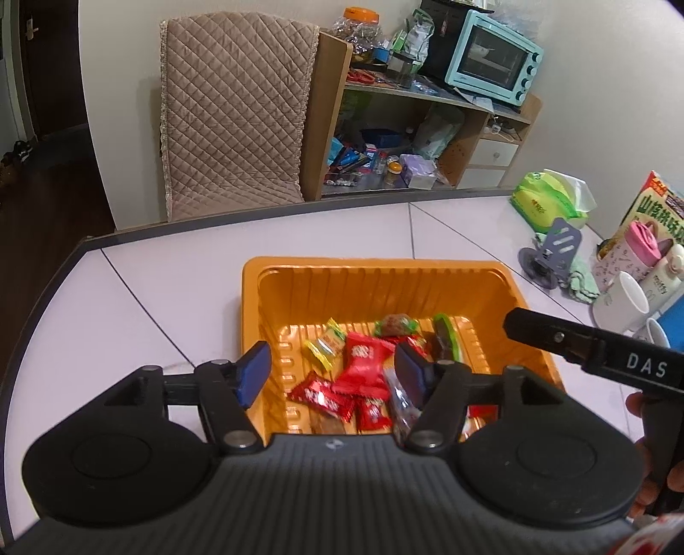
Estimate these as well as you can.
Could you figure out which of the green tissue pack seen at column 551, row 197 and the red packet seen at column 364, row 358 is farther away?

The green tissue pack.

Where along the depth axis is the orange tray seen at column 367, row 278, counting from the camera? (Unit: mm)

Around 284 mm.

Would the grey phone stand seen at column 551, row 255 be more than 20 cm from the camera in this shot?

Yes.

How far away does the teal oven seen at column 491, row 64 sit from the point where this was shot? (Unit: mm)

Around 889 mm.

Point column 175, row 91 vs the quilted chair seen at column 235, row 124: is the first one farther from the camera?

No.

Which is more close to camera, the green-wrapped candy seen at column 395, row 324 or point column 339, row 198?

The green-wrapped candy seen at column 395, row 324.

